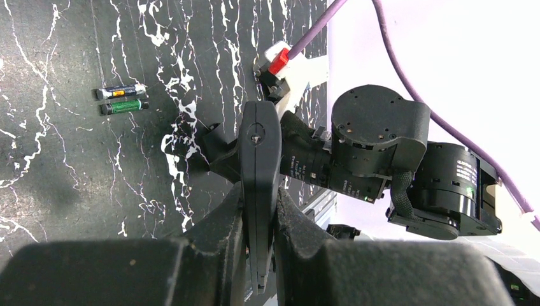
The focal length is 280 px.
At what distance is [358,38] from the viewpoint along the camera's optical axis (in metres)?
0.733

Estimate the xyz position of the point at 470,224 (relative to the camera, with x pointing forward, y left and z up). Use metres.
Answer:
(0.229, -0.173, -0.058)

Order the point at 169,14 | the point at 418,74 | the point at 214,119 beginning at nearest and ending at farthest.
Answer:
the point at 169,14, the point at 214,119, the point at 418,74

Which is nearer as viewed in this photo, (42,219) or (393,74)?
(42,219)

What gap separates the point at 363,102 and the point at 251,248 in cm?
14.7

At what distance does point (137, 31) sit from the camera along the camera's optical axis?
26.2cm

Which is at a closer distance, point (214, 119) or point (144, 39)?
point (144, 39)

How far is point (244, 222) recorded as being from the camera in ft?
0.333

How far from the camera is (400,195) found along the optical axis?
234 millimetres

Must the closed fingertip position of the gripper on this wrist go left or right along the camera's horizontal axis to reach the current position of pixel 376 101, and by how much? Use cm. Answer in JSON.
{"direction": "right", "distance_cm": 8.6}

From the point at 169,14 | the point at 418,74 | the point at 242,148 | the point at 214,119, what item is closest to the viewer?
the point at 242,148

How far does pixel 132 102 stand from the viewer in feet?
0.836

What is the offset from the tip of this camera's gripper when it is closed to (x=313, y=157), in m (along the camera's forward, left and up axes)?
(0.125, -0.051, 0.016)

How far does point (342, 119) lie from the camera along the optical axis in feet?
0.671

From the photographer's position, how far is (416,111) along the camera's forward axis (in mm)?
196

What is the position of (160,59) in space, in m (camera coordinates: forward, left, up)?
(0.286, 0.109, 0.100)

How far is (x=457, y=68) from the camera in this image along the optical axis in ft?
2.064

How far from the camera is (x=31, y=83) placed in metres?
0.195

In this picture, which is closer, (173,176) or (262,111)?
(262,111)

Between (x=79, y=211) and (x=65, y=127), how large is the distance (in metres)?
0.071

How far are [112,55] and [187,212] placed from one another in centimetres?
18.9

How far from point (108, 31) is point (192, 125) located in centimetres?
12.9

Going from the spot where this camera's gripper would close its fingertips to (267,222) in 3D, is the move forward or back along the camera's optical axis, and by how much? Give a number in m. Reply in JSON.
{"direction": "back", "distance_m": 0.049}

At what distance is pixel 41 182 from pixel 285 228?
212 millimetres

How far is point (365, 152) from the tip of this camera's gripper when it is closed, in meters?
0.098

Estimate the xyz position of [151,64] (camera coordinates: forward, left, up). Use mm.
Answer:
(277, 115, 92)
